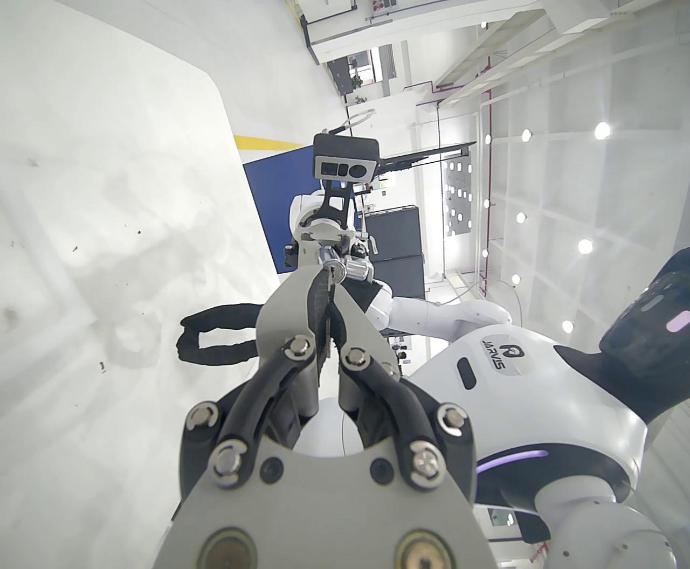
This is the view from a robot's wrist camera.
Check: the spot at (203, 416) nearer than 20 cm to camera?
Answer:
yep
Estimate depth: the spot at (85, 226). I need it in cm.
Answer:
26.0
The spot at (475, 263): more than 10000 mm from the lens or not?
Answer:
nope
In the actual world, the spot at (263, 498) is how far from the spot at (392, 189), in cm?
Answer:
671.9
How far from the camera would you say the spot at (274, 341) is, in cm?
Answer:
10.4
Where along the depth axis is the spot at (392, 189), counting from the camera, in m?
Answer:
6.144
